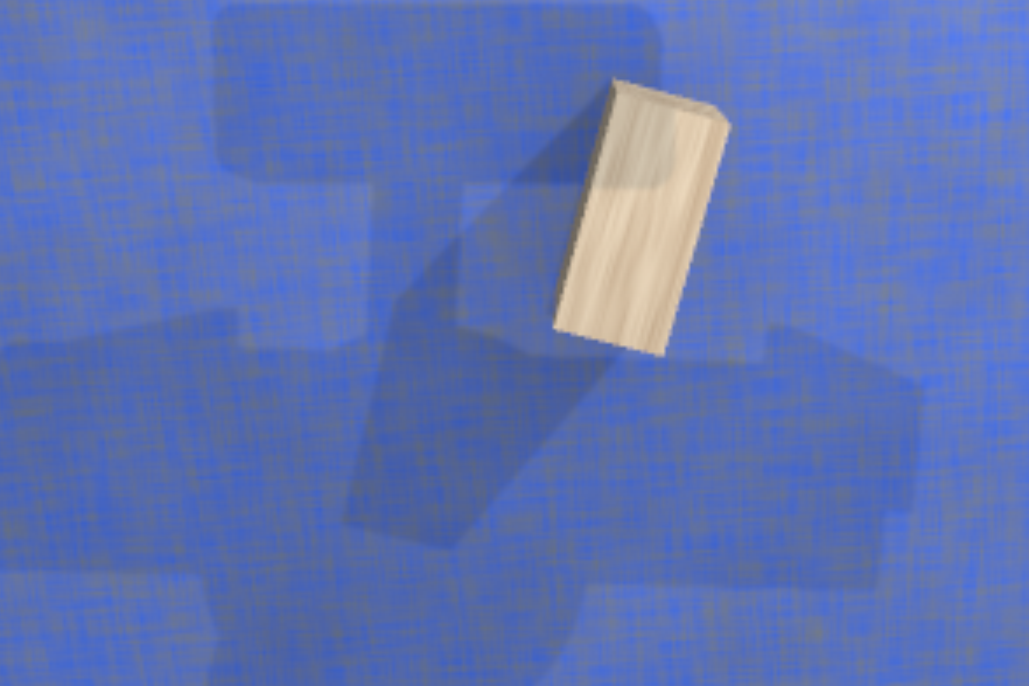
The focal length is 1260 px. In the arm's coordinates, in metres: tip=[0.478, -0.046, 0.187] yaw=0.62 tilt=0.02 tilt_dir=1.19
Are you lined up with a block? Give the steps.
Block: at (638, 218)
Going straight down, the gripper lands at: (572, 172)
Offset right in the image: about 0.016 m
Offset up in the image: about -0.005 m
Image right, in the arm's axes = (cos(yaw), sin(yaw)) = (cos(0.62), sin(0.62)) = (0.814, 0.581)
Image up, in the arm's axes = (-sin(yaw), cos(yaw)) = (-0.581, 0.814)
Move = offset right * image right + offset up * image up = 0.016 * (0.814, 0.581) + (-0.005) * (-0.581, 0.814) = (0.016, 0.005) m
Goal = tip + move = (0.478, -0.046) + (0.016, 0.005) = (0.494, -0.041) m
Length of the move = sqrt(0.016^2 + 0.005^2) = 0.017 m
Lined up (within 0.02 m)? 0.017 < 0.02, so yes
